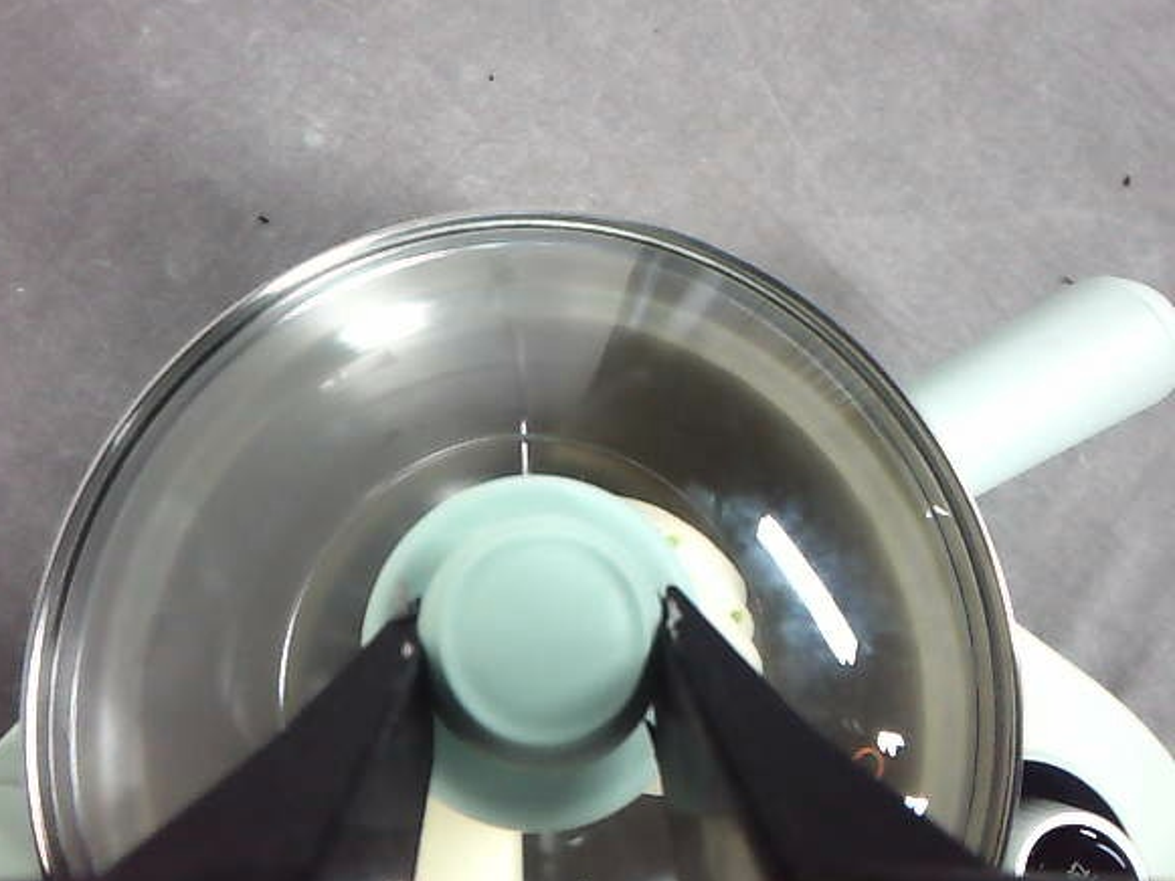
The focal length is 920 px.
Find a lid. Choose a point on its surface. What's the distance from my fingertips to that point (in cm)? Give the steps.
Where the fingertips would meet: pixel (550, 625), depth ~ 12.3 cm
Lid: pixel (439, 358), depth ~ 17.5 cm
Forward = object depth - fingertip depth = 17.5 - 12.3 = 5.2 cm
Right of the fingertips ~ -2.1 cm
Down from the fingertips ~ -3.8 cm
Total distance = sqrt(forward**2 + right**2 + down**2) = sqrt(5.2**2 + (-2.1)**2 + (-3.8)**2) = 6.8 cm
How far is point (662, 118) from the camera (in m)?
0.35
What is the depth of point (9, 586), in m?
0.29
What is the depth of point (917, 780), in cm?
14.8
